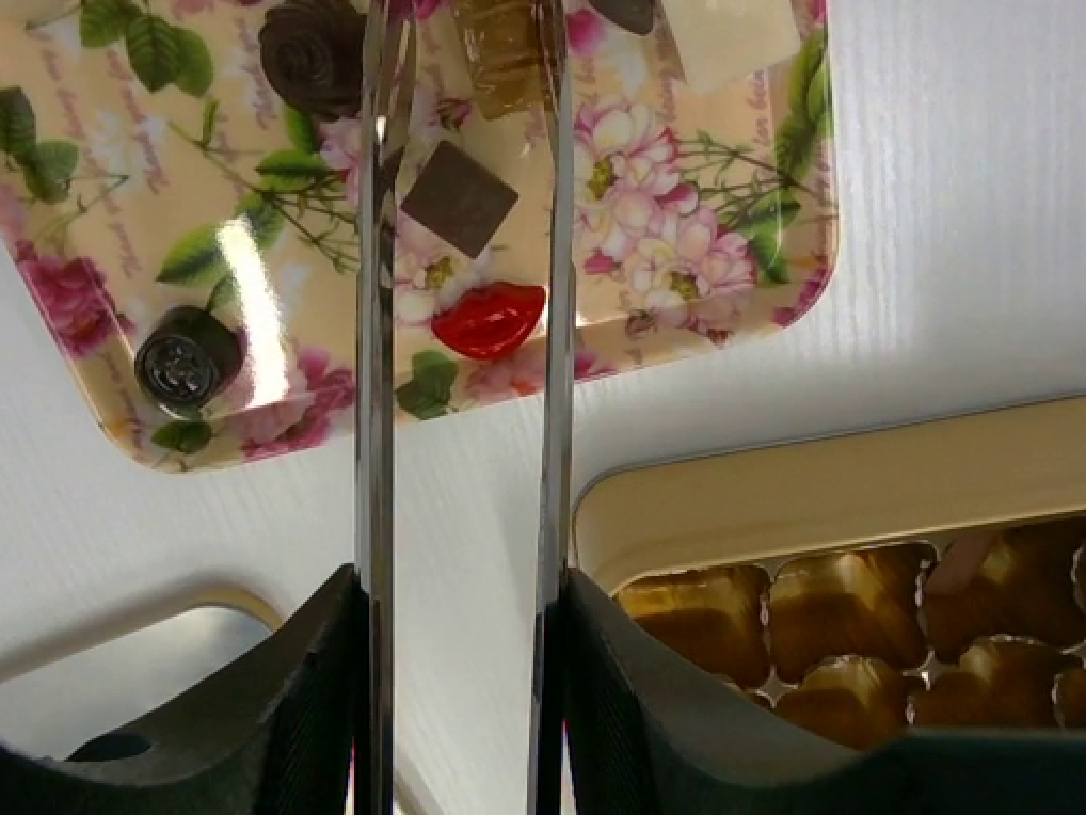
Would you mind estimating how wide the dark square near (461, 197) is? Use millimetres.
23
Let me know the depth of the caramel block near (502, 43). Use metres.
0.19
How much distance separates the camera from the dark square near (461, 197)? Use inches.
8
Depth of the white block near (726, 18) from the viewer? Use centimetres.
19
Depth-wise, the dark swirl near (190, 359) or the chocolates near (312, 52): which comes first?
chocolates
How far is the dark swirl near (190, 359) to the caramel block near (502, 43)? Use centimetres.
12
